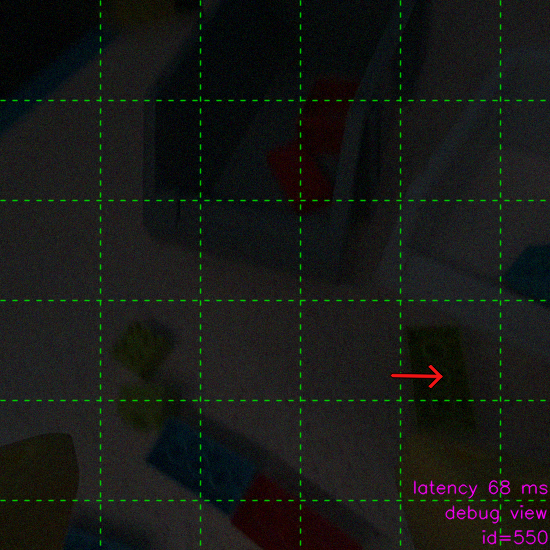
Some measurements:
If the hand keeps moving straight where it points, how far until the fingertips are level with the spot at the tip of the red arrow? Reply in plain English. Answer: The along-axis distance from the fingertips to the spot at the tip of the red arrow works out to 14.7cm.
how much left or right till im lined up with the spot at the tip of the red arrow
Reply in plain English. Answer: The off-center distance of the spot at the tip of the red arrow from the gripper centerline is 12.1cm to the right.
